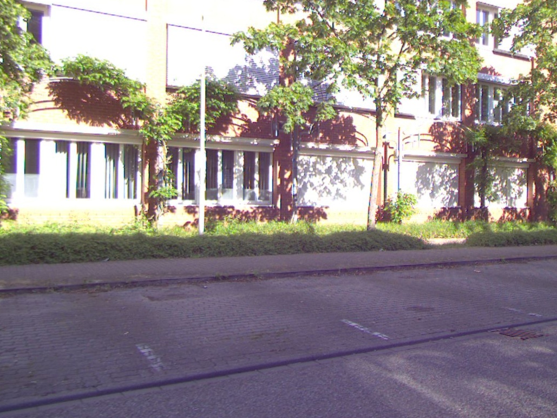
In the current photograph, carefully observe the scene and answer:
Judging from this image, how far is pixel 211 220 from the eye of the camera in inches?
668

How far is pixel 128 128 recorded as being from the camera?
54.3 feet

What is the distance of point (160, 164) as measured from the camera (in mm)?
16271

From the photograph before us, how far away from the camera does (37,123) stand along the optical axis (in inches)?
607

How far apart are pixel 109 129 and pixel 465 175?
15.1 meters

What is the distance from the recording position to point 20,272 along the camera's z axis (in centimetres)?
916

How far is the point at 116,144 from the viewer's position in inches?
664

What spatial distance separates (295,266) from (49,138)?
31.4 ft

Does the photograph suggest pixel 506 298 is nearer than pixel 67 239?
Yes

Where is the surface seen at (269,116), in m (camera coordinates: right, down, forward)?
(-0.30, -3.07, 18.26)

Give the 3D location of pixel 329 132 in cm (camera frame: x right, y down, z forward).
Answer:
(194, -279, 2011)

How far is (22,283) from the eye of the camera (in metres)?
8.23

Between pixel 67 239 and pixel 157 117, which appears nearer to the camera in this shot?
pixel 67 239

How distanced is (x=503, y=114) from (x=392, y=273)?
14186mm

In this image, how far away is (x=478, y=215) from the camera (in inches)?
884

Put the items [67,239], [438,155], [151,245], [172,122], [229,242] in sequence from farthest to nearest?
[438,155], [172,122], [229,242], [151,245], [67,239]

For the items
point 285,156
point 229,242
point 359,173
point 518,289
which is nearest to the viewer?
point 518,289

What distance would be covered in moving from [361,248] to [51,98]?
9.81 m

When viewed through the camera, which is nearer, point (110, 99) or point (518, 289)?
point (518, 289)

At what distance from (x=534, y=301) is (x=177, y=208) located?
475 inches

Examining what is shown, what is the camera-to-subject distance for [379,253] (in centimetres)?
1268

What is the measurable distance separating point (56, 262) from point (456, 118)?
18286 mm

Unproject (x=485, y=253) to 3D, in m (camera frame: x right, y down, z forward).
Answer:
(5.16, 1.05, 13.01)
